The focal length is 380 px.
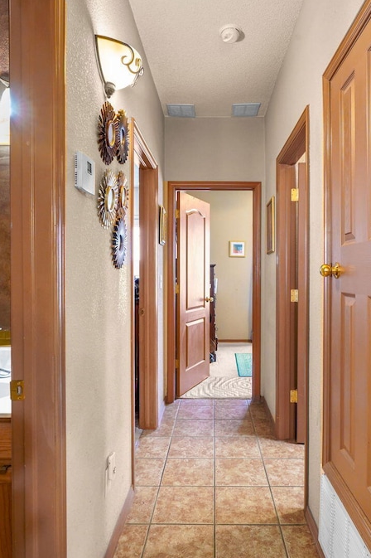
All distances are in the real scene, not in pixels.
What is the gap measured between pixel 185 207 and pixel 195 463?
91.4 inches

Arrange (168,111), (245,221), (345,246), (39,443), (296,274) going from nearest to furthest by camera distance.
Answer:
1. (39,443)
2. (345,246)
3. (296,274)
4. (168,111)
5. (245,221)

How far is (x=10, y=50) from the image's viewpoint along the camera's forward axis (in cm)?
111

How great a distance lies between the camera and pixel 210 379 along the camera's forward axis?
4352 mm

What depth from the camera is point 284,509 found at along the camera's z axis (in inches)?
75.2

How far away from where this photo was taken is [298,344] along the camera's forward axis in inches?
101

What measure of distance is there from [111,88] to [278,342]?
197 cm

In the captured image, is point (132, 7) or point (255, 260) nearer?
point (132, 7)

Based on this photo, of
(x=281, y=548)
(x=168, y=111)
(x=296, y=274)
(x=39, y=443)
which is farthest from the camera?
(x=168, y=111)

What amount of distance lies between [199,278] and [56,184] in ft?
9.92

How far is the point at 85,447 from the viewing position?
135 centimetres

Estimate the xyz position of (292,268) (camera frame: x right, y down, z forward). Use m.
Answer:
(0.78, -0.08, 2.69)

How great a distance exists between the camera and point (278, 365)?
8.99 feet

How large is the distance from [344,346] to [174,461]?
158 cm

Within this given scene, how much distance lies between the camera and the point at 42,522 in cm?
110

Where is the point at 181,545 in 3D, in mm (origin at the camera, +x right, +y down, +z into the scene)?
(-14, 1205, 1682)

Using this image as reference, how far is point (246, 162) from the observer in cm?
350

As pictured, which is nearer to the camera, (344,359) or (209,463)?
(344,359)

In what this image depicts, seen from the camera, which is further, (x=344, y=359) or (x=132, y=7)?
(x=132, y=7)

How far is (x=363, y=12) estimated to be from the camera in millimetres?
1145

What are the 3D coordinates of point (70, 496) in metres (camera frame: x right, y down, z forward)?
(-0.36, 0.69, 1.21)

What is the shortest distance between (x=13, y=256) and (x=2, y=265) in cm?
74

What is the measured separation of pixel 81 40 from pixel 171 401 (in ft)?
9.75
